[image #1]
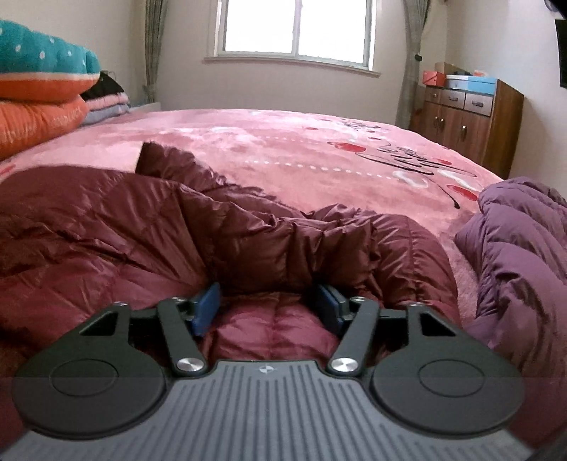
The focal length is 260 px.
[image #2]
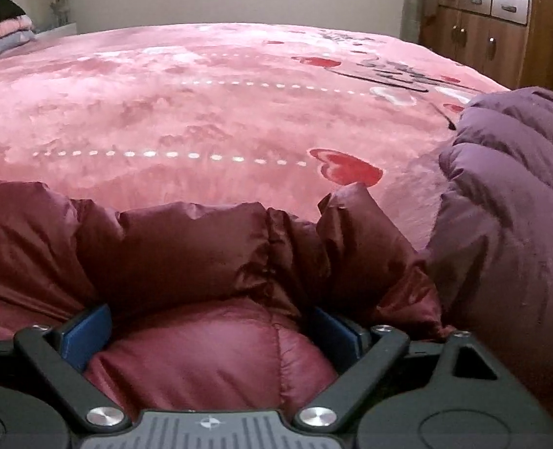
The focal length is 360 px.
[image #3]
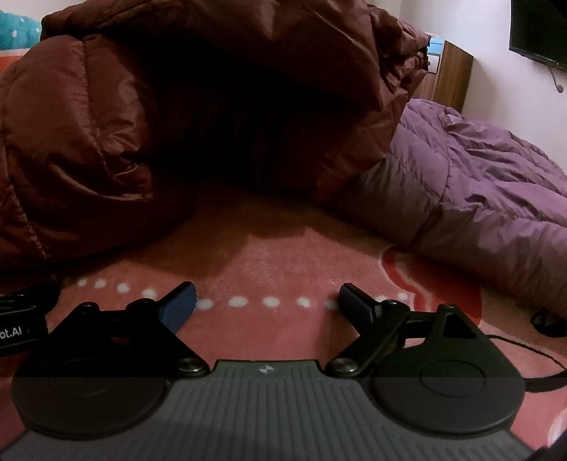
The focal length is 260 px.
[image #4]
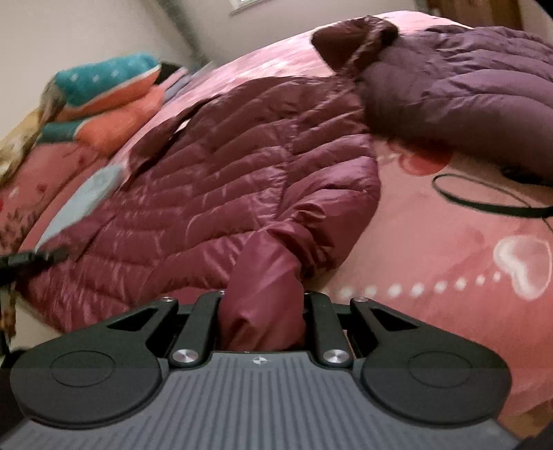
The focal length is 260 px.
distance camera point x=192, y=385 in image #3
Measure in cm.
5
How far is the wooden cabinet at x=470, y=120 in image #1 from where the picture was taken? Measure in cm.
125
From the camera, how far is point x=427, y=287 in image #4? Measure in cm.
15
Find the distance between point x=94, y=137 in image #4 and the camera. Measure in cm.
76
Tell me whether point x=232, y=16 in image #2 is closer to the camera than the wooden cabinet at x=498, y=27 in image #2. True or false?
False
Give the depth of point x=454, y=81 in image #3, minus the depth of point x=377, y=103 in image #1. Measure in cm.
-95
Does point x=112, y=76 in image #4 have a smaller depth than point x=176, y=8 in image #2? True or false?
True
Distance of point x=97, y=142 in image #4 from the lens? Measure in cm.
77
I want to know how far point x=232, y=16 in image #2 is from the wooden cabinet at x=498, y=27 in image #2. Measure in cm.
161
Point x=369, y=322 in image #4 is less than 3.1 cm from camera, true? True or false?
False
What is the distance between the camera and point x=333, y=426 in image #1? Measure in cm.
4
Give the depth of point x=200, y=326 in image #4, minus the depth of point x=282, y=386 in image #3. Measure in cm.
2
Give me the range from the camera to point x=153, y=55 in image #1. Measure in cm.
158
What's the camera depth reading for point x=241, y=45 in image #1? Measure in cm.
178
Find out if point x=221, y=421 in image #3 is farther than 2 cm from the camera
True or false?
True
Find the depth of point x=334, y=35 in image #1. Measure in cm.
177
